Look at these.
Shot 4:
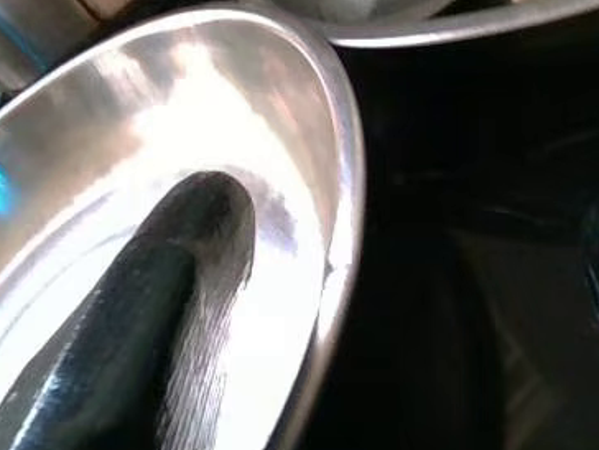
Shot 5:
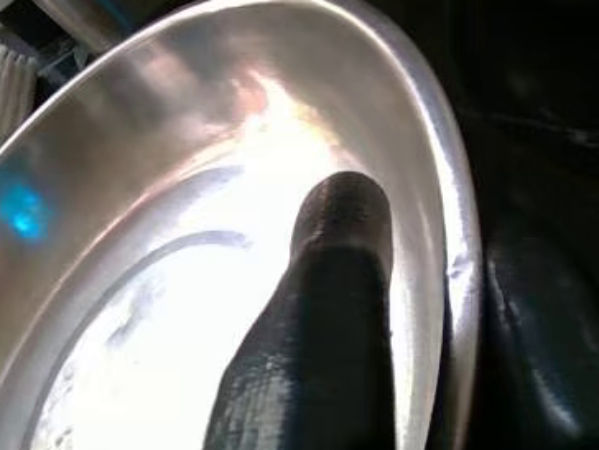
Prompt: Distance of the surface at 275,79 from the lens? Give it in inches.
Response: Its depth is about 6.4 inches.

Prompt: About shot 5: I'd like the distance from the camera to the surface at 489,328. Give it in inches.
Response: 2.9 inches from the camera.

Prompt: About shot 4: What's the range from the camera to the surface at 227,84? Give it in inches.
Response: Somewhere near 6.6 inches.

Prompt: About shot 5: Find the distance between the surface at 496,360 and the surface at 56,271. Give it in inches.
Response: About 6.9 inches, straight-line.

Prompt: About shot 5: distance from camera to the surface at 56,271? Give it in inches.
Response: It's 8.4 inches away.

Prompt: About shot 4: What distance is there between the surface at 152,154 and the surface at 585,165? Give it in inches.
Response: About 5.0 inches, straight-line.

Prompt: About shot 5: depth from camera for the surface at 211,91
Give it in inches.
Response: Maybe 7.1 inches.

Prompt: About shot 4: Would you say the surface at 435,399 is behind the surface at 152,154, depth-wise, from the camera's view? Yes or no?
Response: no

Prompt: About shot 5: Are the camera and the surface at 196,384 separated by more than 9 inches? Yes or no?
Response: no

